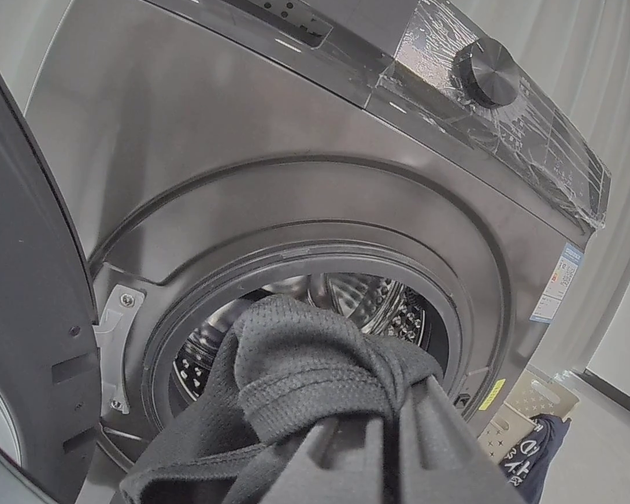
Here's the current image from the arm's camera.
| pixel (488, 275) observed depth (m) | 0.28 |
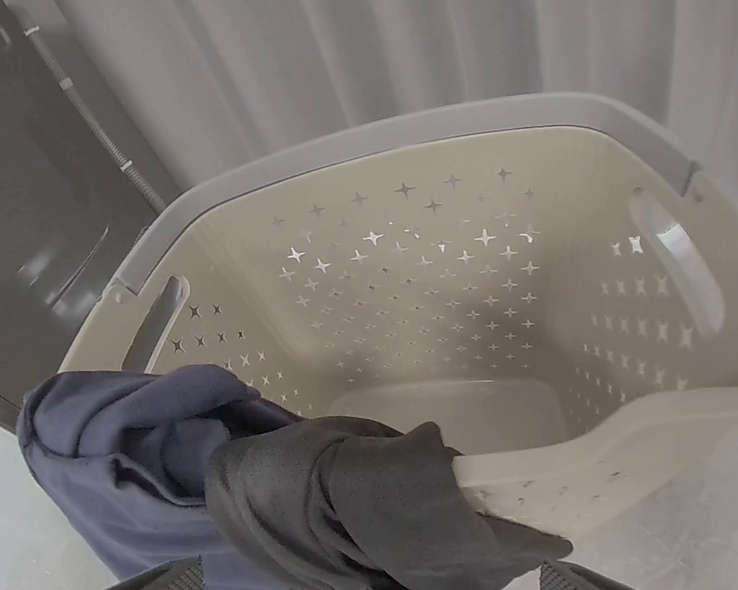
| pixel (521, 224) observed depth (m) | 0.31 |
